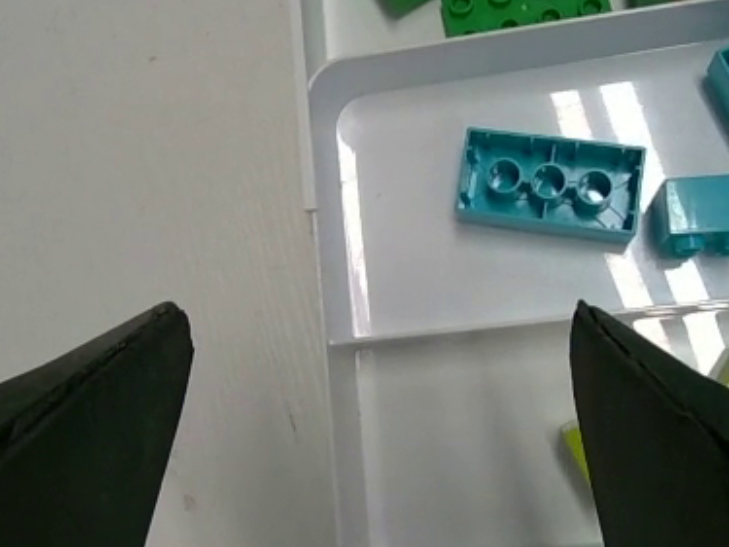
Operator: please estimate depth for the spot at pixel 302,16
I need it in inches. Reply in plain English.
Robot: In this image, the depth of the spot at pixel 302,16 is roughly 11.1 in.
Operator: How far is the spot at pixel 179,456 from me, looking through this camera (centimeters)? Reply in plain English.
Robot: From the lens, the spot at pixel 179,456 is about 31.4 cm away.
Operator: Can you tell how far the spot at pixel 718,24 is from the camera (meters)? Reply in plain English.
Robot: From the viewpoint of this photo, the spot at pixel 718,24 is 0.264 m away.
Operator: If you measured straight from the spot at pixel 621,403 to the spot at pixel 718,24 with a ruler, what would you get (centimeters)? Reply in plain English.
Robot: In the real scene, the spot at pixel 621,403 and the spot at pixel 718,24 are separated by 20.6 cm, point to point.
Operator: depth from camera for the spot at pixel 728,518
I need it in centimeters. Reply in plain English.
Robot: The range from the camera to the spot at pixel 728,518 is 7.6 cm.
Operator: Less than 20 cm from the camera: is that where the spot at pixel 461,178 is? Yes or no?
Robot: No
